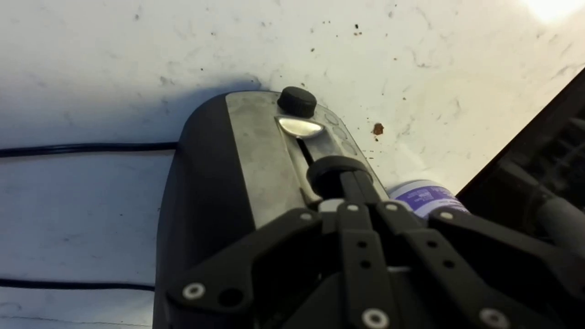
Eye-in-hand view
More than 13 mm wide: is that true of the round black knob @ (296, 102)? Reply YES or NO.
YES

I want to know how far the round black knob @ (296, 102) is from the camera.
240 mm

